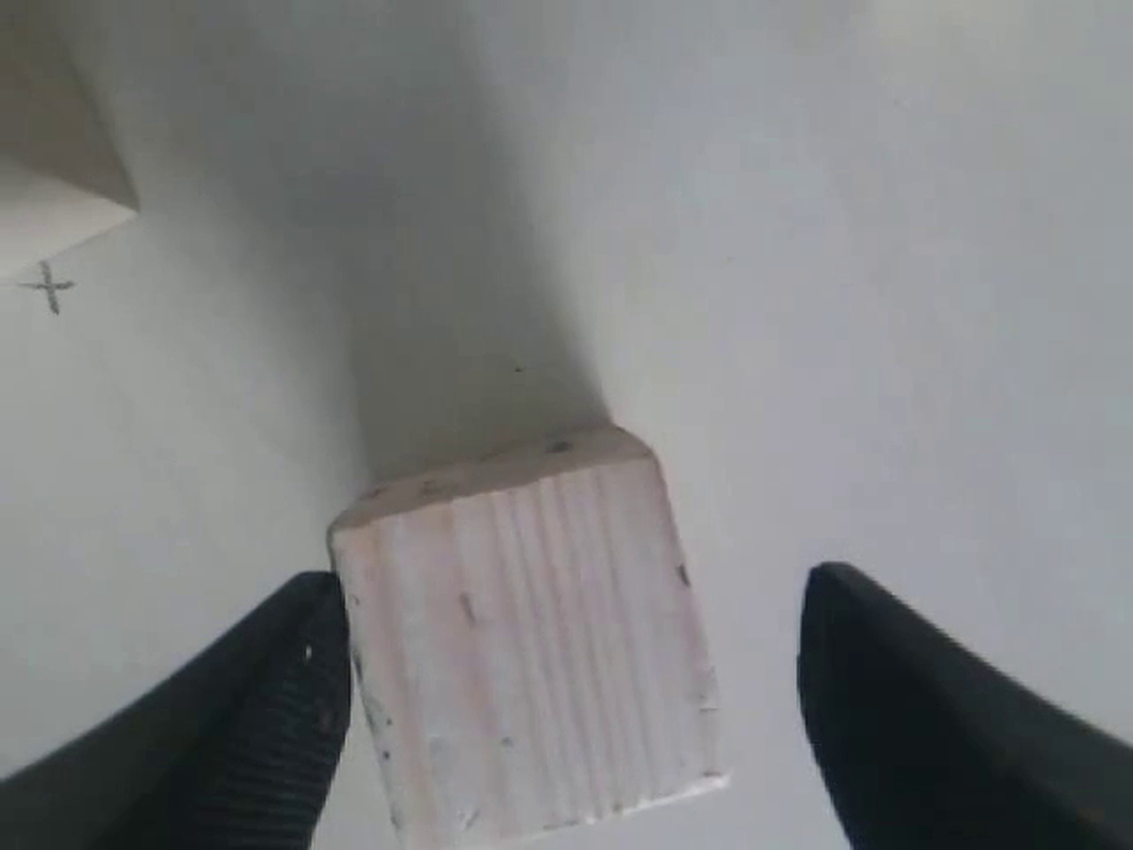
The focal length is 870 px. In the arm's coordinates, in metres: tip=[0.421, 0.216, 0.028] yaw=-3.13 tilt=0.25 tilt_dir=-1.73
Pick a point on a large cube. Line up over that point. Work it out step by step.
Large cube: pixel (55, 179)
Going straight down, the gripper lands at: (574, 631)
Gap right in the image ≈ -0.077 m
Gap up in the image ≈ 0.062 m
Image right, in the arm's axes = (cos(yaw), sin(yaw)) = (cos(-3.13), sin(-3.13)) = (-1.000, -0.012)
Image up, in the arm's axes = (-sin(yaw), cos(yaw)) = (0.012, -1.000)
Move = gap right × image right + gap up × image up = -0.077 × (-1.000, -0.012) + 0.062 × (0.012, -1.000) = (0.078, -0.061) m
New position = tip + move = (0.421, 0.216) + (0.078, -0.061) = (0.499, 0.155) m
Length of the move = √(0.078² + (-0.061)²) = 0.099 m
Lined up before the move (within 0.02 m)? 0.099 ≥ 0.02, so no
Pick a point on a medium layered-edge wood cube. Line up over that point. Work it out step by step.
Medium layered-edge wood cube: pixel (530, 641)
Going straight down, the gripper lands at: (574, 631)
Gap right in the image ≈ -0.006 m
Gap up in the image ≈ -0.002 m
Image right, in the arm's axes = (cos(yaw), sin(yaw)) = (cos(-3.13), sin(-3.13)) = (-1.000, -0.012)
Image up, in the arm's axes = (-sin(yaw), cos(yaw)) = (0.012, -1.000)
Move = gap right × image right + gap up × image up = -0.006 × (-1.000, -0.012) + (-0.002) × (0.012, -1.000) = (0.006, 0.002) m
New position = tip + move = (0.421, 0.216) + (0.006, 0.002) = (0.427, 0.218) m
Length of the move = √(0.006² + 0.002²) = 0.006 m
Lined up before the move (within 0.02 m)? 0.006 < 0.02, so yes
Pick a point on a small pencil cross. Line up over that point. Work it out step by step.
Small pencil cross: pixel (52, 285)
Going straight down, the gripper lands at: (574, 631)
Gap right in the image ≈ -0.093 m
Gap up in the image ≈ 0.046 m
Image right, in the arm's axes = (cos(yaw), sin(yaw)) = (cos(-3.13), sin(-3.13)) = (-1.000, -0.012)
Image up, in the arm's axes = (-sin(yaw), cos(yaw)) = (0.012, -1.000)
Move = gap right × image right + gap up × image up = -0.093 × (-1.000, -0.012) + 0.046 × (0.012, -1.000) = (0.094, -0.045) m
New position = tip + move = (0.421, 0.216) + (0.094, -0.045) = (0.515, 0.171) m
Length of the move = √(0.094² + (-0.045)²) = 0.104 m
Lined up before the move (within 0.02 m)? 0.104 ≥ 0.02, so no
